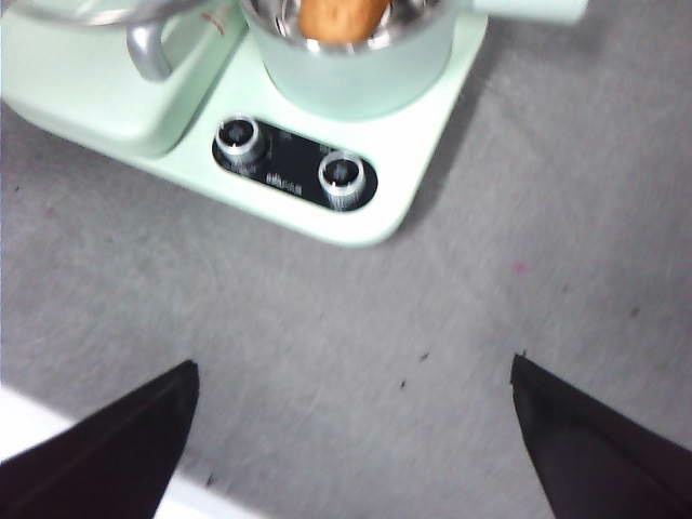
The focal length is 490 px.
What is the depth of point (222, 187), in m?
0.37
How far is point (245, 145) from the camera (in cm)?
35.7
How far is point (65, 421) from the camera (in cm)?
38.3
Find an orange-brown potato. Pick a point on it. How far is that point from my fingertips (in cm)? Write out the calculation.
Where the fingertips would meet: at (358, 375), depth ≈ 12.3 cm
Orange-brown potato: at (328, 21), depth ≈ 32.1 cm
Ahead = object depth - fingertip depth = 32.1 - 12.3 = 19.8 cm
Right of the fingertips ≈ -1.8 cm
Down from the fingertips ≈ -18.5 cm
Straight-line distance = √(ahead² + right² + down²) = √(19.8² + (-1.8)² + (-18.5)²) = 27.2 cm
